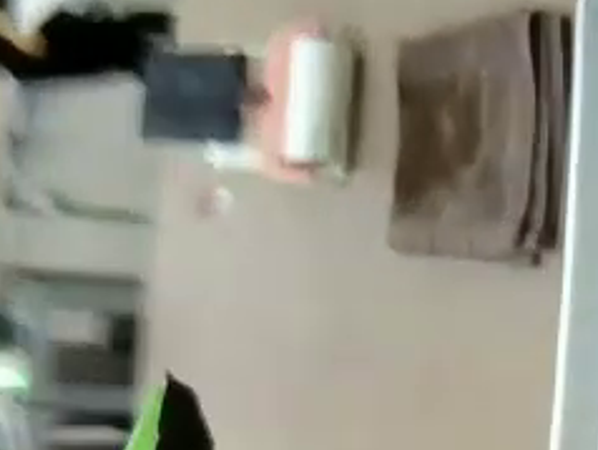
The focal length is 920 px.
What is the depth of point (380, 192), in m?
0.722
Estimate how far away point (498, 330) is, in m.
0.589
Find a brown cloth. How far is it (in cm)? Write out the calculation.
Pixel: (478, 179)
Endpoints: (474, 257), (486, 19)
Size in the image = sqrt((486 - 474)**2 + (257 - 19)**2) = 238 px
Actual size ~ 16.3 cm
Distance = focal length * actual size / size in the image = 920 * 16.3 / 238 = 63.0 cm
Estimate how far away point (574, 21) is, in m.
0.568
